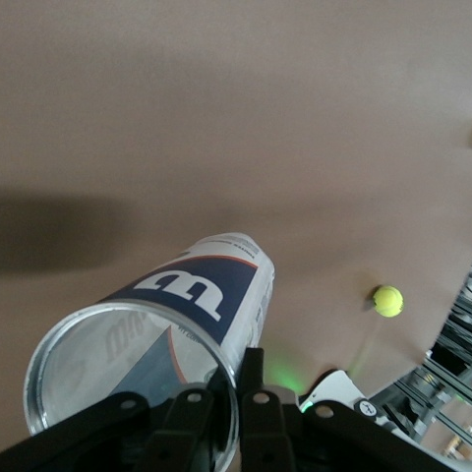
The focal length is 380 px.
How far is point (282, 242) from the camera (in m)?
0.58
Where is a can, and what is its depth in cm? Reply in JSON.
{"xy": [185, 322], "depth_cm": 13.0}
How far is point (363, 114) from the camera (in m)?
0.57
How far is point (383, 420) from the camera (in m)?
0.81
